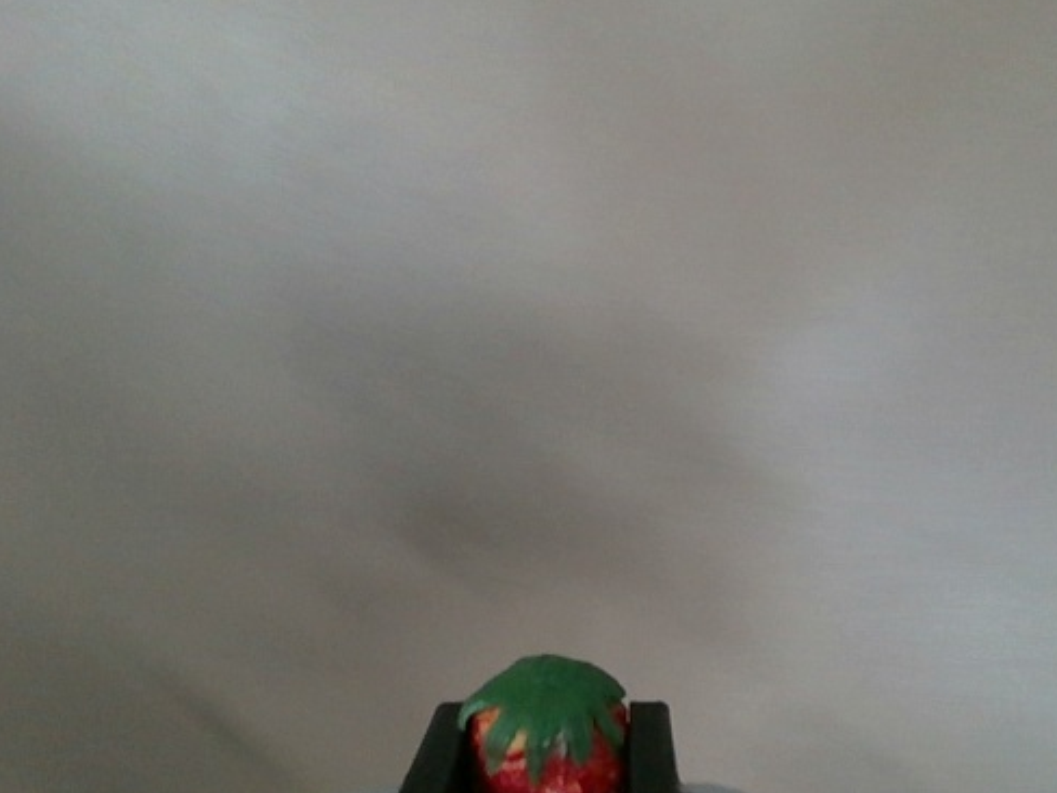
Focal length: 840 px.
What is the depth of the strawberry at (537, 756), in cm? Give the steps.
Real size ≈ 2.6 cm
Endpoints: (473, 756), (624, 756)
Size in the image = 624 - 473 = 151 px
Distance = focal length · real size / size in the image = 840 · 2.6 / 151 = 14.5 cm
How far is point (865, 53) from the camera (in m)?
0.265
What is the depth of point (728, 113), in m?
0.271
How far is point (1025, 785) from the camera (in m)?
0.266
